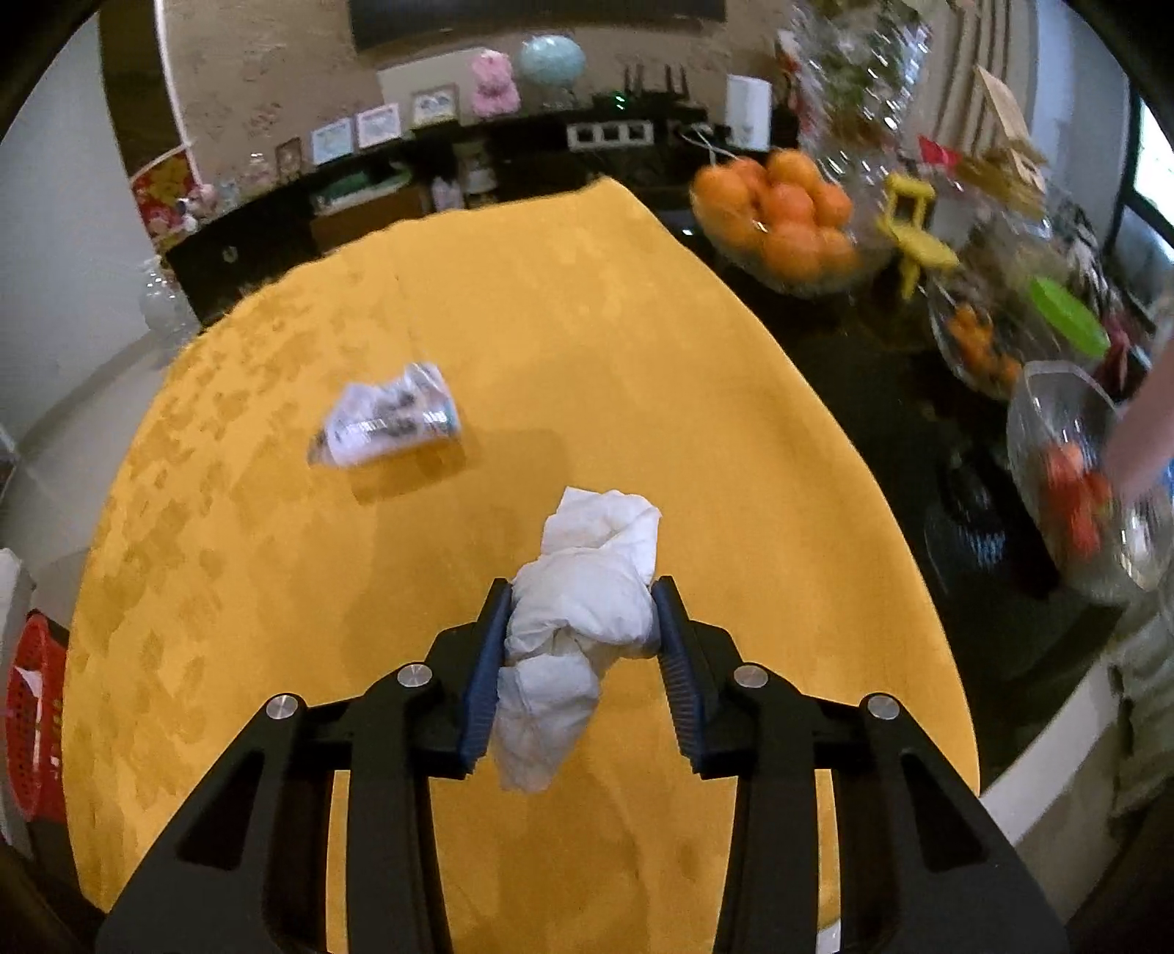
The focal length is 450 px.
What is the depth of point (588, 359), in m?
0.269
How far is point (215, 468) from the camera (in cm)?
24.2
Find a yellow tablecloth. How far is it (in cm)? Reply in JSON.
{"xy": [587, 352], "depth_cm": 27.4}
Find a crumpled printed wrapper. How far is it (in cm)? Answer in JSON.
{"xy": [388, 425], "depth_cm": 21.2}
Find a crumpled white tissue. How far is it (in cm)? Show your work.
Position in the image: (587, 595)
Endpoints: (505, 631), (653, 652)
Span in pixels = sqrt((653 - 505)^2 + (652 - 631)^2) = 149 px
True span: about 3.4 cm
Depth = focal length * true span / span in pixels = 450 * 3.4 / 149 = 10.3 cm
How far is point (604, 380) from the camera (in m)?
0.257
